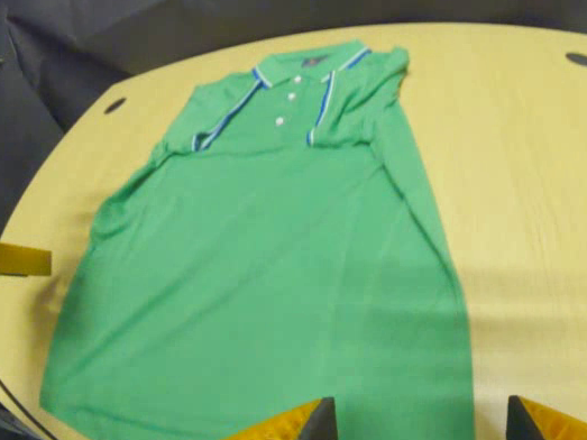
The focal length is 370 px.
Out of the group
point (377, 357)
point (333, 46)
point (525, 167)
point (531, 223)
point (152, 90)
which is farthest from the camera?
point (152, 90)

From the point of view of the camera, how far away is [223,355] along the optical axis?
0.234 meters

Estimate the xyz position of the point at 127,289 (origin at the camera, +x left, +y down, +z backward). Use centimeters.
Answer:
(15.9, 6.4, -30.3)

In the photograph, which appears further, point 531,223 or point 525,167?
point 525,167

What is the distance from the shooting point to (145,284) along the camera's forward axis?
298mm

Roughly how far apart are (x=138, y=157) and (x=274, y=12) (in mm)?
394

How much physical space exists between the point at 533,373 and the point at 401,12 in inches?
25.67

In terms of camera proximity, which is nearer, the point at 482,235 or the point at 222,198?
the point at 482,235

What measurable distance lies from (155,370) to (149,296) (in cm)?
7.1

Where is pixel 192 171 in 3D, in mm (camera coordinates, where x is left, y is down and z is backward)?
(114, -60, -382)

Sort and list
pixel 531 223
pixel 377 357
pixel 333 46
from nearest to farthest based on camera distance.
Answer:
pixel 377 357 → pixel 531 223 → pixel 333 46

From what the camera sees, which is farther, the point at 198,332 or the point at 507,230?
the point at 198,332

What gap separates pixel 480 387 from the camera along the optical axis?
6.55 inches

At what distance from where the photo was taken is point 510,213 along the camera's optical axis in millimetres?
236

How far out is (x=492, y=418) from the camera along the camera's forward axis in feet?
0.499

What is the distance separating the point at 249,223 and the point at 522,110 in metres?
0.306

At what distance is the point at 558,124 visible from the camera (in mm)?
285

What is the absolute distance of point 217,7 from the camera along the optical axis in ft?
1.912

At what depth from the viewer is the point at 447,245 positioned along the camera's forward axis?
0.235 m

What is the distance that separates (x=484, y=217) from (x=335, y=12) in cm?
54.7

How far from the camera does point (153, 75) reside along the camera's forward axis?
2.332 feet

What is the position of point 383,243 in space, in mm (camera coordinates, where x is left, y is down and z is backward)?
(-64, 19, -252)

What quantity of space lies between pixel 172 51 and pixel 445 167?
691mm
